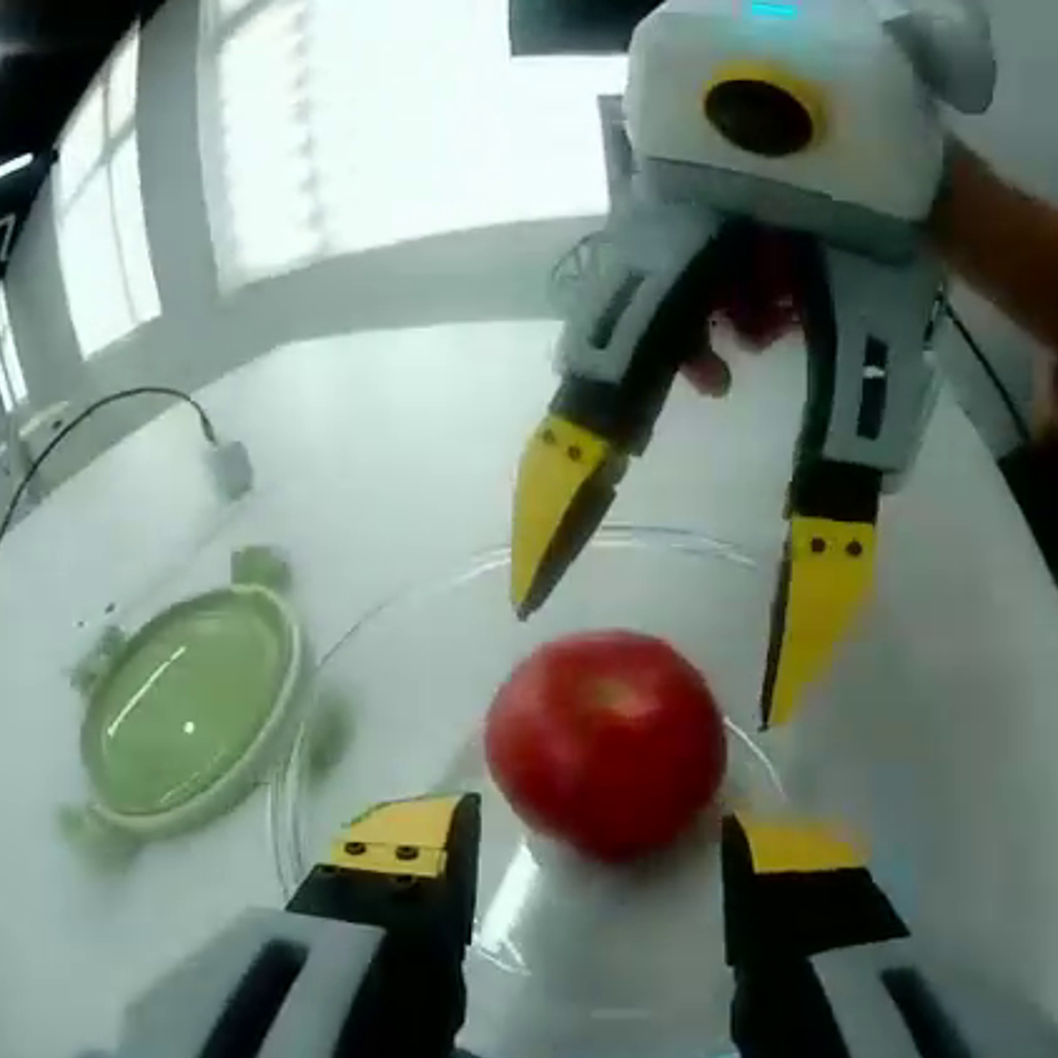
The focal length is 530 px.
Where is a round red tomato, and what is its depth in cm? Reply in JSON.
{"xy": [605, 743], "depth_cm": 12.3}
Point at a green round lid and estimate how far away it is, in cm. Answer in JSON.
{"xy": [181, 715], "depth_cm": 18.9}
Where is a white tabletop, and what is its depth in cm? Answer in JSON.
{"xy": [417, 477], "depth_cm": 35.6}
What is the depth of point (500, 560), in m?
0.278
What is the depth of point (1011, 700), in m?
0.185
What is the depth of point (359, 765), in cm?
18.1
